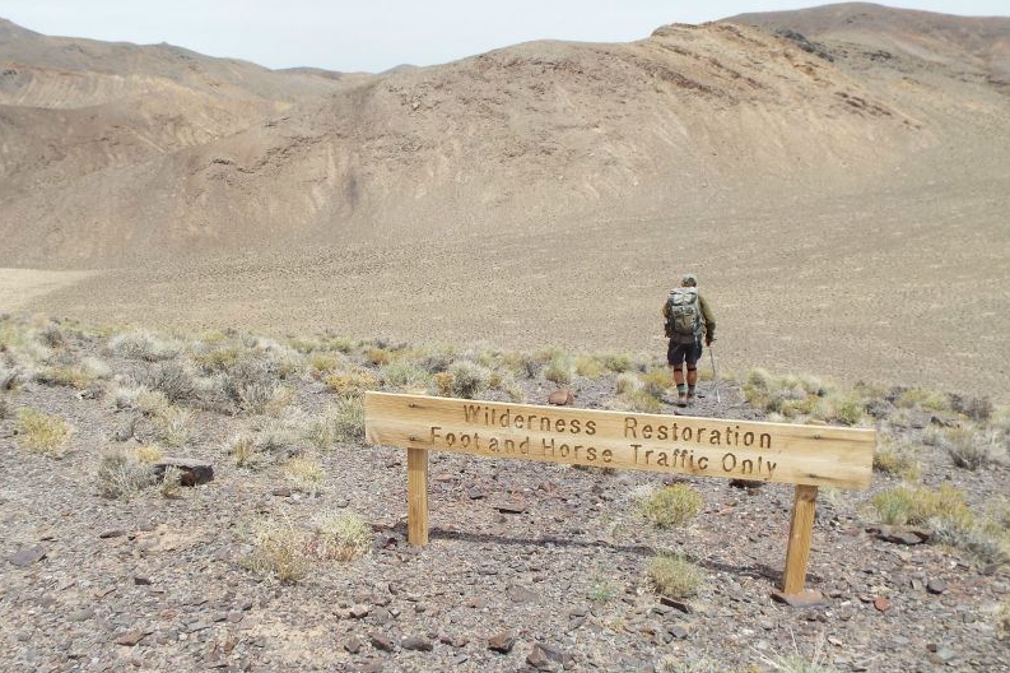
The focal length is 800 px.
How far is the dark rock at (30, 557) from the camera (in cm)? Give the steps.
Edges: (10, 562), (47, 550)
Actual size ~ 27.0 cm
Size in the image = sqrt((47 - 10)**2 + (562 - 550)**2) = 39 px
Depth = focal length * actual size / size in the image = 800 * 27.0 / 39 = 553.8 cm
